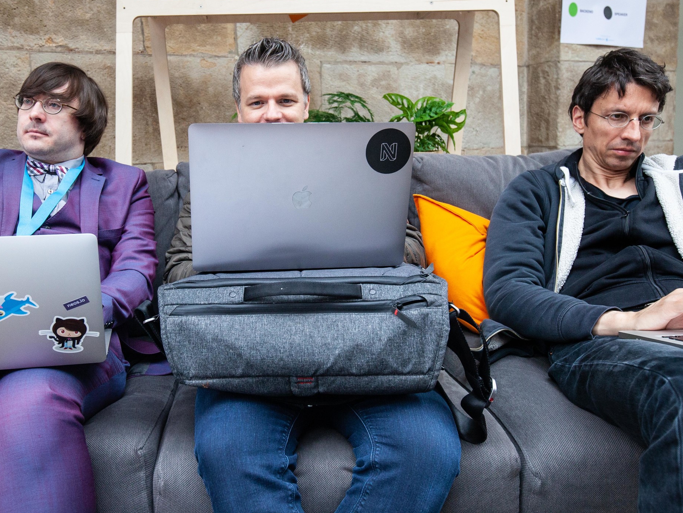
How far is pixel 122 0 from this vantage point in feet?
5.48

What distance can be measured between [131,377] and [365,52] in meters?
1.84

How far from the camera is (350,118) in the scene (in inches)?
84.7

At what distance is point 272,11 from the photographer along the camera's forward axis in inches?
68.7

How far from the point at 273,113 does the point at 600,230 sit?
79 cm

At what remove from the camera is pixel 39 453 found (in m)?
0.85

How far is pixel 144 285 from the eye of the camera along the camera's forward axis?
1.19 m

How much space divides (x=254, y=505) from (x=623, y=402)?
0.62m

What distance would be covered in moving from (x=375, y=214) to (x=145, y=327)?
46 centimetres

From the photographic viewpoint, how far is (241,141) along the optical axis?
880mm

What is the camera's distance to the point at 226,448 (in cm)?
89

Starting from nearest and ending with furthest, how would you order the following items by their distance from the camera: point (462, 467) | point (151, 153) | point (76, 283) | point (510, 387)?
1. point (76, 283)
2. point (462, 467)
3. point (510, 387)
4. point (151, 153)

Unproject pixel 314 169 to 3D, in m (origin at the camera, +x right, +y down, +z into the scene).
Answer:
(-0.04, -0.14, 0.90)

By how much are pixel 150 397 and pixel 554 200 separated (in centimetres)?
102

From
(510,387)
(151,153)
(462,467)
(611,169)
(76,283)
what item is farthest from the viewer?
(151,153)

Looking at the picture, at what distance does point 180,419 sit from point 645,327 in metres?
0.87

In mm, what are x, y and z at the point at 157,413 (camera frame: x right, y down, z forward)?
(-352, 301, 1086)

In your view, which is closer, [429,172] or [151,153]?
[429,172]

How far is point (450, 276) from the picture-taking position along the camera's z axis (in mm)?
1468

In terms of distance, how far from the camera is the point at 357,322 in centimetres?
87

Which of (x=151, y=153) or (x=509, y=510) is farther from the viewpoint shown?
(x=151, y=153)

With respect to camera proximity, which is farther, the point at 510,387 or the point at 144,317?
the point at 510,387

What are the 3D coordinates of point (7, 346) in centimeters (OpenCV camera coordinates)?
(-51, 14, 84)
